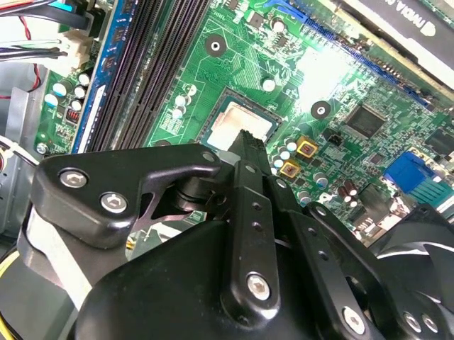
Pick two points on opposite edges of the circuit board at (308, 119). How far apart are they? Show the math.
True size: about 15.3 cm
Endpoints: (186, 61), (394, 160)
Size in the image = sqrt((394 - 186)^2 + (160 - 61)^2) = 230 px
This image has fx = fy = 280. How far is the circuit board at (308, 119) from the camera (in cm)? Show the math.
Depth = focal length * true size / size in the image = 280 * 15.3 / 230 = 18.6 cm
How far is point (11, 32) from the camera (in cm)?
16.5
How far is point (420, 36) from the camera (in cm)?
8.9
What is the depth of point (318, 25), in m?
0.140
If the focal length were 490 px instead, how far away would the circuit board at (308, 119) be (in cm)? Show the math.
Depth = focal length * true size / size in the image = 490 * 15.3 / 230 = 32.6 cm
